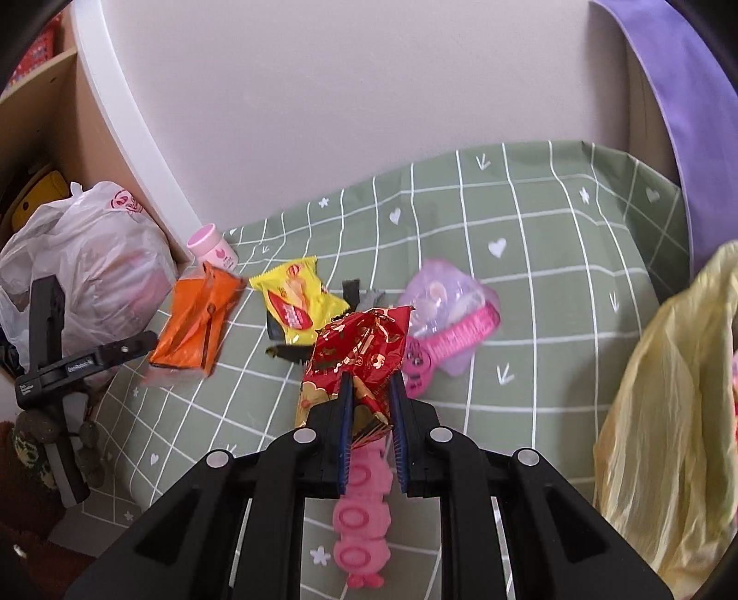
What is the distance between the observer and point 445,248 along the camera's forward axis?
0.760 ft

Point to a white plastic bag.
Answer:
(88, 273)

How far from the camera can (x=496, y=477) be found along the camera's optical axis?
6.1 centimetres

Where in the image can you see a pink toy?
(365, 508)

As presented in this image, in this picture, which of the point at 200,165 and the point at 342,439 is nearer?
the point at 342,439

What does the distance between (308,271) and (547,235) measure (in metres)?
0.219

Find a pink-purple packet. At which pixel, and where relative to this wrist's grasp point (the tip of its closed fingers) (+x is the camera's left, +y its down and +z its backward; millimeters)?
(450, 319), offset (-57, -30, -72)

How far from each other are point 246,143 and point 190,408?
31.6 cm

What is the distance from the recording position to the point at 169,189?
1.168ft

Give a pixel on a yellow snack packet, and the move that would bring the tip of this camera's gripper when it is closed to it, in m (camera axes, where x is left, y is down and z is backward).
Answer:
(298, 298), offset (0.066, -0.047, -0.127)

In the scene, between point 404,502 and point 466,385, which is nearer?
point 404,502

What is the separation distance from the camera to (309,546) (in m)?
0.136

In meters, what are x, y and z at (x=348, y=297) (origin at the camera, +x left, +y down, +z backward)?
(0.019, -0.011, -0.257)

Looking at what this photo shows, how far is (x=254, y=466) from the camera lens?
2.61 inches

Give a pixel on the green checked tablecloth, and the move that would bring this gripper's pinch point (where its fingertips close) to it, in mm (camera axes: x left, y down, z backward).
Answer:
[531, 231], offset (-124, -98, -62)

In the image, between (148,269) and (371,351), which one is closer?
(371,351)

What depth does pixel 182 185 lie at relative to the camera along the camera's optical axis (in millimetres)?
369

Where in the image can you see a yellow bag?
(669, 416)

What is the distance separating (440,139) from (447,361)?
21.4cm

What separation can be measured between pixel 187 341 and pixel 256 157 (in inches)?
9.43

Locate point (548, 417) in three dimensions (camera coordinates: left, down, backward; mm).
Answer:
(-116, 70, -150)

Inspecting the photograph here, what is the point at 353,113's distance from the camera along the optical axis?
0.245 metres

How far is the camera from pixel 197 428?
214 millimetres
